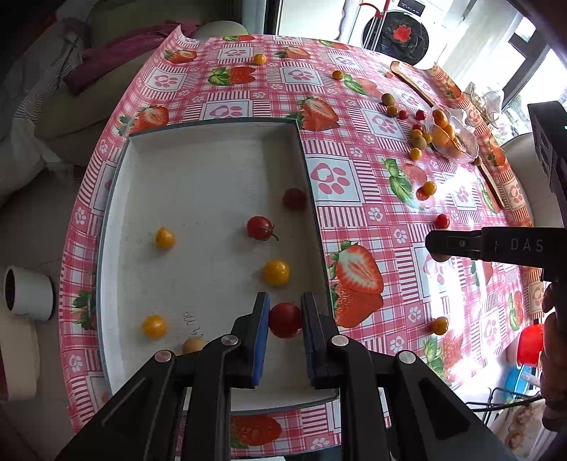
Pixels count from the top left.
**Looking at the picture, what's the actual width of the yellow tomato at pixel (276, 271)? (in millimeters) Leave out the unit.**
23

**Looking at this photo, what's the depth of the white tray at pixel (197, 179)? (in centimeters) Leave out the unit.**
22.4

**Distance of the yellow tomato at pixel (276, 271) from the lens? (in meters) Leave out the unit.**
0.185

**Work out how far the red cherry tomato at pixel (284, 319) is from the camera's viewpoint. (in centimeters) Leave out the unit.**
11.4

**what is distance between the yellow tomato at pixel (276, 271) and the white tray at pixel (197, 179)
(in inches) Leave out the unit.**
5.4

